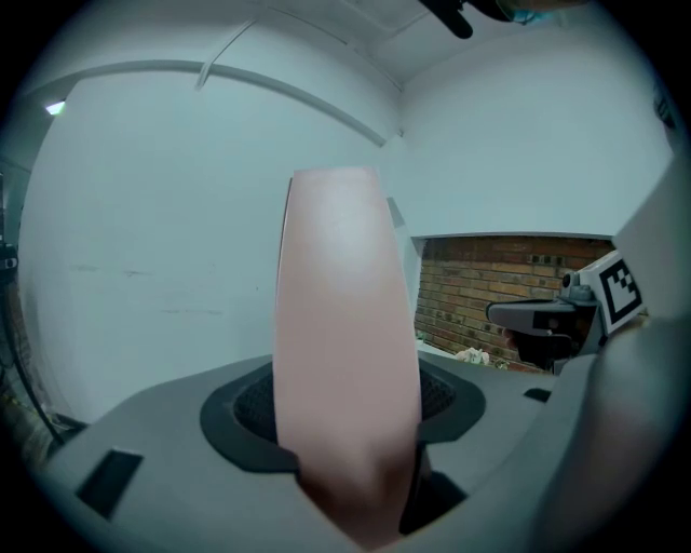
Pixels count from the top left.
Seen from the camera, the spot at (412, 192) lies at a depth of 106.8 centimeters.
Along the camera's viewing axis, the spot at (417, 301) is 116.3 centimeters out.
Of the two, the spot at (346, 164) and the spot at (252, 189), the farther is the spot at (346, 164).
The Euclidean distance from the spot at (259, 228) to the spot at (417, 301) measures 112.8 centimeters.
